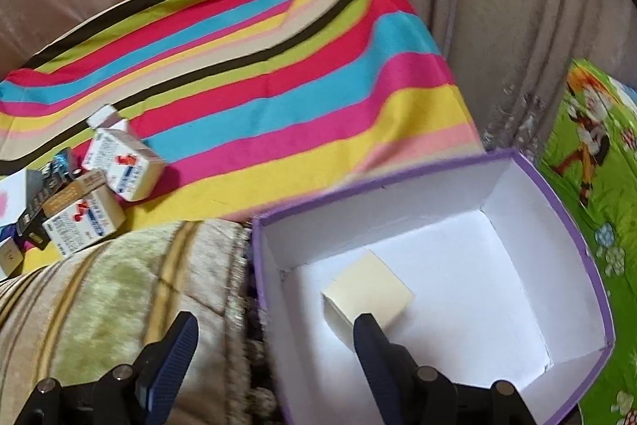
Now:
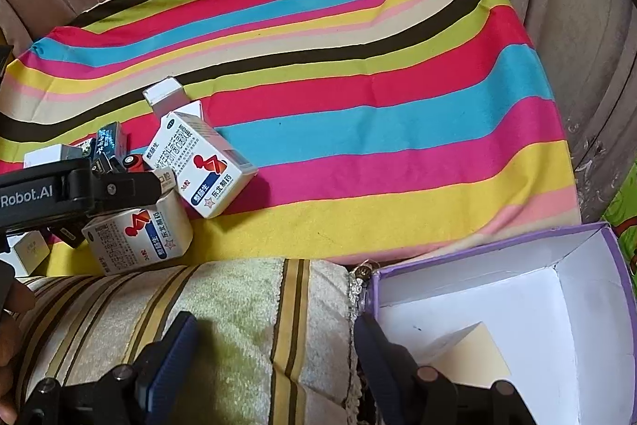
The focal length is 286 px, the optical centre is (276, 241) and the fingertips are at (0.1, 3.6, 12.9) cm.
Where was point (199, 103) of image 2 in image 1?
[125, 120]
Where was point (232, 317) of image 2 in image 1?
[135, 254]
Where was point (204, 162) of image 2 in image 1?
[122, 160]
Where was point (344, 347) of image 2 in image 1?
[224, 271]
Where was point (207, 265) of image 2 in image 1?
[128, 232]
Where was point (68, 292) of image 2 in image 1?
[23, 285]
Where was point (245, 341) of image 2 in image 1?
[140, 265]
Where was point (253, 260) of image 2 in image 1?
[160, 224]
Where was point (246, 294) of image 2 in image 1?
[147, 239]
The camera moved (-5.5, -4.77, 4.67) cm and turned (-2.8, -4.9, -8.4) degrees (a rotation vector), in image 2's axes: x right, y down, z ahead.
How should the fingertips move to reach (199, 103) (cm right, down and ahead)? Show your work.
Same point in image 1: (125, 120)
Lens distortion: too large to triangulate
Depth ≈ 22.1 cm
Right of the camera ≈ -6.7 cm
Down from the camera ≈ -11.9 cm
Offset = (right, down, depth) - fingertips = (-6.7, -11.9, 22.1) - (0.1, 3.6, 12.9) = (-6.8, -15.5, 9.2) cm
Between the fingers? no
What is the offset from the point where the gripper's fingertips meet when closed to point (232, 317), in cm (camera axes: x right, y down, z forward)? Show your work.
Same point in image 1: (135, 254)
Lens distortion: noticeable, but triangulation still works here
With the camera's turn undone = (135, 254) rotated by (2.8, 4.9, 8.4) degrees = (165, 222)
Shift in y = 222 - 317 = -95 px
Pixels from centre = 222 - 241 = -19 px
Depth = (focal length × move down - pixels from centre × move ahead) / shift = (286 × (-4.77) - (-19) × 4.67) / (-95) = (-1364.22 - (-88.73)) / (-95) = -1275.49 / (-95) = 13.4 cm
Right of the camera = (x - centre x) × depth / focal length = (232 - 276) × 13.4 / 286 = -2.1 cm
Down from the camera = (y - centre y) × depth / focal length = (317 - 241) × 13.4 / 286 = 3.6 cm
Offset = (right, down, depth) - fingertips = (-2.1, 3.6, 13.4) - (0.1, 3.6, 12.9) = (-2.2, 0.0, 0.5) cm
Between the fingers? maybe
